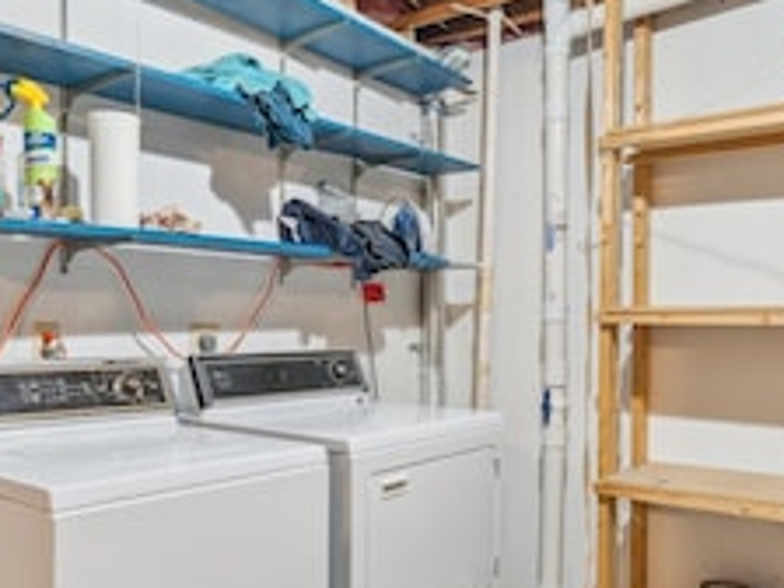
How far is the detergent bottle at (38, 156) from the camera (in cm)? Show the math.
Edges: (29, 79), (50, 217)
Physical size ≈ 34.3 cm
Size in the image = sqrt((50 - 29)^2 + (217 - 79)^2) = 140 px
Focal length ≈ 760 px
Distance from the camera = focal length * physical size / size in the image = 760 * 34.3 / 140 = 186.2 cm
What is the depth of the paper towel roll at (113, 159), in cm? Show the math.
Edges: (114, 108), (113, 226)
Physical size ≈ 30.1 cm
Size in the image = sqrt((114 - 113)^2 + (226 - 108)^2) = 118 px
Distance from the camera = focal length * physical size / size in the image = 760 * 30.1 / 118 = 193.9 cm
